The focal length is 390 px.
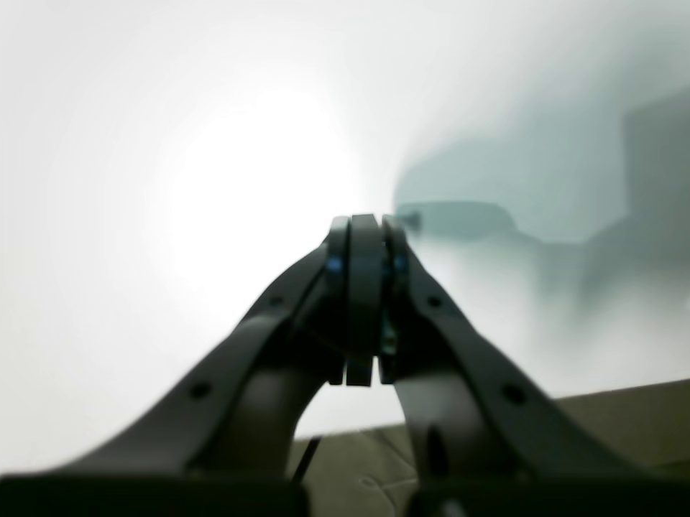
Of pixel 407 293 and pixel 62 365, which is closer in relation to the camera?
pixel 407 293

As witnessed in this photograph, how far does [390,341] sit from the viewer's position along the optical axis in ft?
0.318

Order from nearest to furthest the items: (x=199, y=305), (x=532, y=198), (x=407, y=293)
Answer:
(x=407, y=293)
(x=532, y=198)
(x=199, y=305)

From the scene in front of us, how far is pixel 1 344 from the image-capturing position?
0.243 metres

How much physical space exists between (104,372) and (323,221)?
0.174 m

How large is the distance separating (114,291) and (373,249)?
0.161m

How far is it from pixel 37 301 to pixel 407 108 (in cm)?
21.7

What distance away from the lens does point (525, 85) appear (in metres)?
0.119

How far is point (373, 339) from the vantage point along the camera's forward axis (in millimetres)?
95

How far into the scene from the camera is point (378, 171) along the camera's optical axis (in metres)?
0.143

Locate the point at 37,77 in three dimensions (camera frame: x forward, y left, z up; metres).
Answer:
(0.156, 0.118, 0.070)

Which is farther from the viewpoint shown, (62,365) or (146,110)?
(62,365)

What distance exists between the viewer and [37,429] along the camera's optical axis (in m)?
0.284

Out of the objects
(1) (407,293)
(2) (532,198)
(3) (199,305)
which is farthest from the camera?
(3) (199,305)

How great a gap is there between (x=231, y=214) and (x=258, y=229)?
0.49 inches

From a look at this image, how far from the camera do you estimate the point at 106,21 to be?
0.142 meters

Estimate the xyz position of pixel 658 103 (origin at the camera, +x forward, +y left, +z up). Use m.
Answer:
(0.114, -0.096, 0.048)

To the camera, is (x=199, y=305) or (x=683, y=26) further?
(x=199, y=305)

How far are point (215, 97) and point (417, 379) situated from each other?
4.77 inches

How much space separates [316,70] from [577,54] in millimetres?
81

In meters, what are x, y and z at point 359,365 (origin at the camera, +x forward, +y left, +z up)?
(0.098, -0.004, -0.027)

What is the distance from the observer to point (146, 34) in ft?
0.461

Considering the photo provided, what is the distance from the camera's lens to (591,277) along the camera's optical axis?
5.63 inches
